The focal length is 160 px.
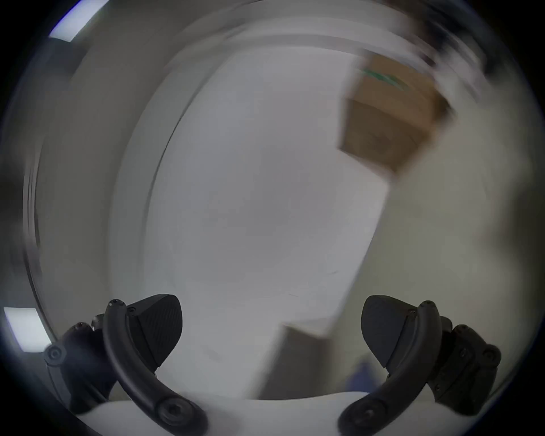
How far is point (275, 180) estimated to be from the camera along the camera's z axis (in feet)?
4.34

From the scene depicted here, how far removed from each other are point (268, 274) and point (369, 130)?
4.269 feet

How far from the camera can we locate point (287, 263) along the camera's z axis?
1273 millimetres

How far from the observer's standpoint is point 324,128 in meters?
1.18

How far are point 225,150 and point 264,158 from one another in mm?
474

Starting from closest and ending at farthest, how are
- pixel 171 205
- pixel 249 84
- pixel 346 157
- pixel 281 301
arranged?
pixel 346 157
pixel 281 301
pixel 249 84
pixel 171 205

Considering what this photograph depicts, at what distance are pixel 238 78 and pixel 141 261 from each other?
312.4cm

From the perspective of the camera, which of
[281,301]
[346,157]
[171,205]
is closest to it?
[346,157]

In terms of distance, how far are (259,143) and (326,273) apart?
4.147 ft

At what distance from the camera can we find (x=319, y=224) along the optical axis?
1194mm

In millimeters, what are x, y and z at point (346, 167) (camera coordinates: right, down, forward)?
(569, -395, 1124)

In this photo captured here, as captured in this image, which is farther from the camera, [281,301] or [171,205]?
[171,205]

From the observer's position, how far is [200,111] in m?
1.68

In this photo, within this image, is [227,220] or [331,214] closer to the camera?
[331,214]

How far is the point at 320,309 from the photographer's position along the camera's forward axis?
1.16m

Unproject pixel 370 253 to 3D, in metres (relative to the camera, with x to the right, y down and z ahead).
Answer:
(0.705, 0.248, 1.010)

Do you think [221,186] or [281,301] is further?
[221,186]

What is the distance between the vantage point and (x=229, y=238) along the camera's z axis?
146.6cm

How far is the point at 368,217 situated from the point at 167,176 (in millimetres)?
2373

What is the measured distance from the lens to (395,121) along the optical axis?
1.804 ft

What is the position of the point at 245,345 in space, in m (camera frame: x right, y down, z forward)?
(-0.294, 1.377, 1.385)

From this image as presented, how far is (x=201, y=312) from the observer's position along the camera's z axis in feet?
5.25

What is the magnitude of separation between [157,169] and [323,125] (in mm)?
2264
